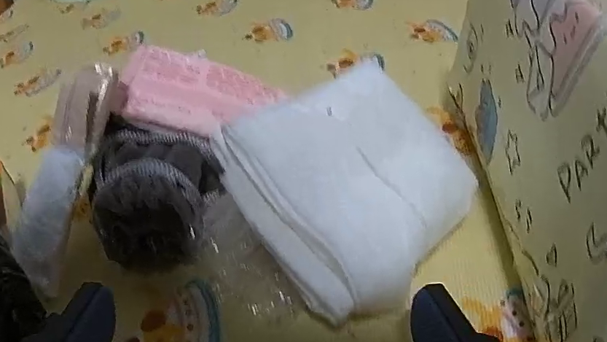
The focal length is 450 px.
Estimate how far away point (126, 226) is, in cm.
14.7
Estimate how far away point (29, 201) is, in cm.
16.2
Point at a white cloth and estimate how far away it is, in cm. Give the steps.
Position in the image: (347, 183)
Opposite edges: (291, 99), (413, 271)
Span in pixels = √((413 - 291)² + (271 - 99)²) = 211 px
Actual span ≈ 6.7 cm
Distance = focal length × actual span / span in pixels = 450 × 6.7 / 211 = 14.3 cm
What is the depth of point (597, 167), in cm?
8.4
